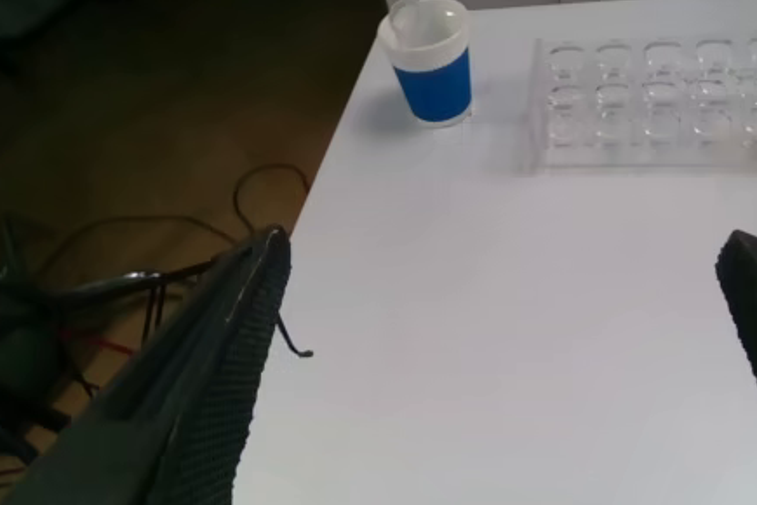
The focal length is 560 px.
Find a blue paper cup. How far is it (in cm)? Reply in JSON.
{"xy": [423, 35], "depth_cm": 48.1}
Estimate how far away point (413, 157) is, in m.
0.51
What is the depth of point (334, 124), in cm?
181.8
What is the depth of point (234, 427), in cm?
9.0
